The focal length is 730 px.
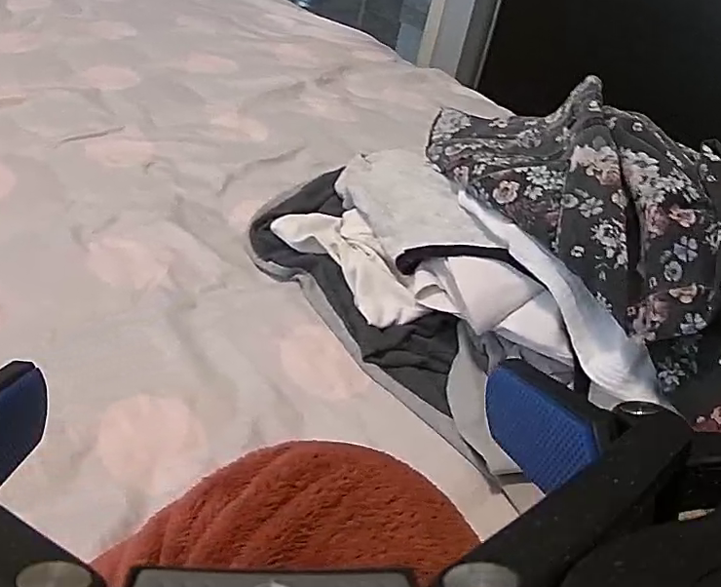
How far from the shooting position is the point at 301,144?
724 millimetres

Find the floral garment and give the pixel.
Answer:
(647, 218)

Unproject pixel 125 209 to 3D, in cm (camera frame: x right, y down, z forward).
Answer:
(-19.1, -6.7, 56.9)

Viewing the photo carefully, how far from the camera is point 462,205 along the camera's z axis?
53.9cm

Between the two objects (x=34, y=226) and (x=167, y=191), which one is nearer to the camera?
(x=34, y=226)

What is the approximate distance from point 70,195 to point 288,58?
442 millimetres

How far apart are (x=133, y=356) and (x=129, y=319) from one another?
0.036 meters

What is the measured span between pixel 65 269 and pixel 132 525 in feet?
0.719

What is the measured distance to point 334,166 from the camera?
0.701 meters

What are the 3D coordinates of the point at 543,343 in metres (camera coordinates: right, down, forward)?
(0.120, 0.034, 0.468)

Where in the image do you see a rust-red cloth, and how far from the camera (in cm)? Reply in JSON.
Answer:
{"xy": [296, 506], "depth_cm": 23.0}

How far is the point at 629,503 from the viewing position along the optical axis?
0.080 metres

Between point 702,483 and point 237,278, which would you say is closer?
point 702,483

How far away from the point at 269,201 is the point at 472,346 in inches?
8.77

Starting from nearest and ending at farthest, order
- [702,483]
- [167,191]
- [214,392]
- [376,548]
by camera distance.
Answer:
[702,483]
[376,548]
[214,392]
[167,191]

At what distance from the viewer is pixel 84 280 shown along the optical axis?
491mm

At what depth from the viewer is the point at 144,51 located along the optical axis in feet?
2.765

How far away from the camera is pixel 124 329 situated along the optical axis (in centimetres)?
46.6

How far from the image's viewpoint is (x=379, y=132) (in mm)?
790
